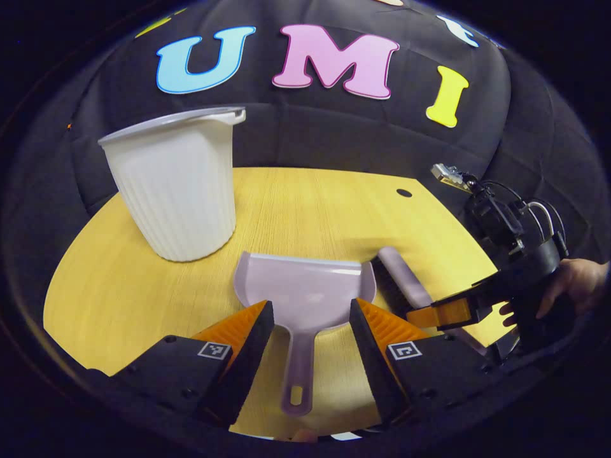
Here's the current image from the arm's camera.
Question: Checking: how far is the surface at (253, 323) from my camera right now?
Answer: approximately 4.2 in

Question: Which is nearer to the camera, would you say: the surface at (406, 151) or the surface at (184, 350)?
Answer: the surface at (184, 350)

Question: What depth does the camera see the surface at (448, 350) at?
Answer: approximately 2.3 in

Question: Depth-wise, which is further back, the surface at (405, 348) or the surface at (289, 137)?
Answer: the surface at (289, 137)

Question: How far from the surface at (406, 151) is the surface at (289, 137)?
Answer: approximately 15.2 in

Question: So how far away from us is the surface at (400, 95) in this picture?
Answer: approximately 16.9 in

